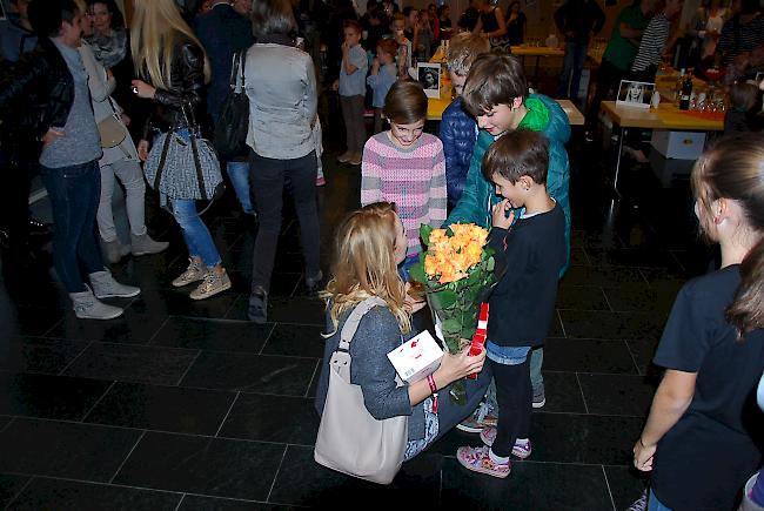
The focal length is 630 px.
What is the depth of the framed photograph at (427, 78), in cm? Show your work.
Edge pixels: (428, 62), (429, 97)
Actual span ≈ 31.3 cm
Apparent span = √((429 − 428)² + (97 − 62)²) = 35 px
Depth = focal length × actual span / apparent span = 630 × 31.3 / 35 = 563.4 cm
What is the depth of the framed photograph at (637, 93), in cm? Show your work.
Edge pixels: (618, 91), (653, 96)
Actual span ≈ 31.9 cm
Apparent span = √((653 − 618)² + (96 − 91)²) = 35 px
Depth = focal length × actual span / apparent span = 630 × 31.9 / 35 = 574.2 cm
